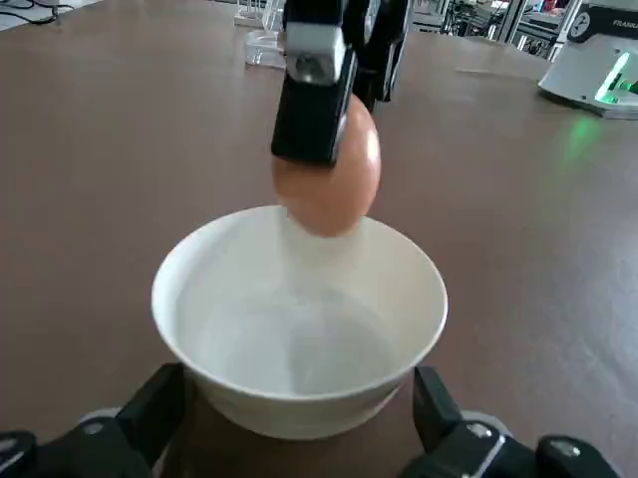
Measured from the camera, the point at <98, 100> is 42.7 cm away.
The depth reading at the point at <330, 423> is 13.1 cm.
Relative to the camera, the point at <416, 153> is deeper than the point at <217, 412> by 25.5 cm.
